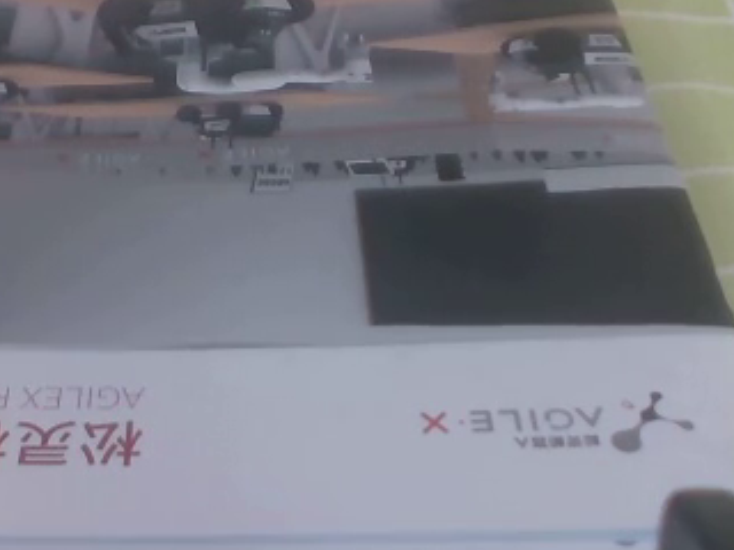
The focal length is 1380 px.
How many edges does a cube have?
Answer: 12 edges
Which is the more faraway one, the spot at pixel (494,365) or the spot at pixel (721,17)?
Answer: spot at pixel (721,17)
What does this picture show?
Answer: It shows a close view of an upside-down printed AgileX item with photos of machines on it, lying on a yellow-green surface.
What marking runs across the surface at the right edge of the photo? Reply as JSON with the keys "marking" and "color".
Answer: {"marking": "lines", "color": "white"}
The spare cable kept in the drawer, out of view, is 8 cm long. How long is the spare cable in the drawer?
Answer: The spare cable is 8 cm long.
